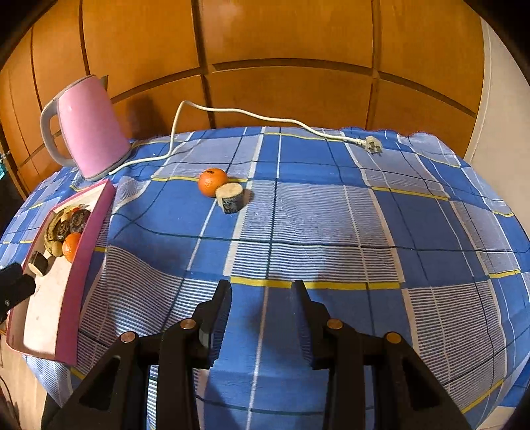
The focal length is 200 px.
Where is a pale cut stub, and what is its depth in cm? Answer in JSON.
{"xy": [229, 194], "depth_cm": 22.3}
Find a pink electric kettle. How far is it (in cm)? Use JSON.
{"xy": [98, 147], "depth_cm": 29.5}
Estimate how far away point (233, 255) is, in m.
0.194
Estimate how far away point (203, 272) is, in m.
0.182
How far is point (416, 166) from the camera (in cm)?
29.6
